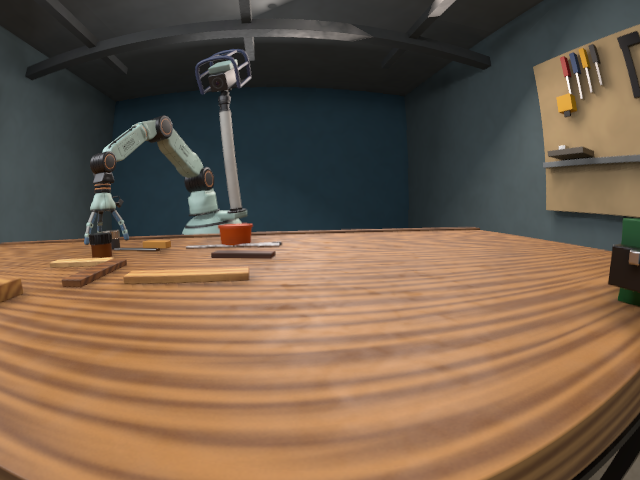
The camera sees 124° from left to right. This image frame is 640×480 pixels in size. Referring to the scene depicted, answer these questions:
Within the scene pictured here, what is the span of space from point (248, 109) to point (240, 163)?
103.5 cm

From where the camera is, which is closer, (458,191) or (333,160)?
(458,191)

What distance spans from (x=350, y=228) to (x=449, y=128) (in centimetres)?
255.5

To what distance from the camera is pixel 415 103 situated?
16.338ft

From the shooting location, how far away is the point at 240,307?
13.27 inches

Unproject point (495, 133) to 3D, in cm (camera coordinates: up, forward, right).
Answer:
(131.4, 302.6, 216.6)

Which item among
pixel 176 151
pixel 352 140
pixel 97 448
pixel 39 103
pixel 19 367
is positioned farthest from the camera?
pixel 352 140

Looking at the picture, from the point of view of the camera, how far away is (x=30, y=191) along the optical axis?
7.950 ft

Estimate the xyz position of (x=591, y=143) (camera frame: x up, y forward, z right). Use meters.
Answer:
(0.815, 1.638, 2.293)

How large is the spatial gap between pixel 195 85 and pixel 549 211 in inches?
221.92

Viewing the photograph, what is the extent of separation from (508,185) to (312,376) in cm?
358.4

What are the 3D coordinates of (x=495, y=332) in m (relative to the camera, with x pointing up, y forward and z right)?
(-0.089, 0.240, 0.169)

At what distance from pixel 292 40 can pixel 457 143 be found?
2.76 meters

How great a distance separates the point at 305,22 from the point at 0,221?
13.235 ft

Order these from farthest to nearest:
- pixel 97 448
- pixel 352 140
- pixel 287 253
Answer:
pixel 352 140 → pixel 287 253 → pixel 97 448

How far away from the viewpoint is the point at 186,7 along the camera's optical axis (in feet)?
7.45

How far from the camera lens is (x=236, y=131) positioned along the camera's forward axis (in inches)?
195.49

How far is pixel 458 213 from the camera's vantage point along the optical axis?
13.119 feet

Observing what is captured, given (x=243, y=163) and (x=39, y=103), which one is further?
(x=243, y=163)

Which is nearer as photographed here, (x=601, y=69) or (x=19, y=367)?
(x=19, y=367)

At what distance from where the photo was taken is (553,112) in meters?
2.00

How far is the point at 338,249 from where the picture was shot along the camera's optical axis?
0.78 metres

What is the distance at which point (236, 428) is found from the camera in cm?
13.6
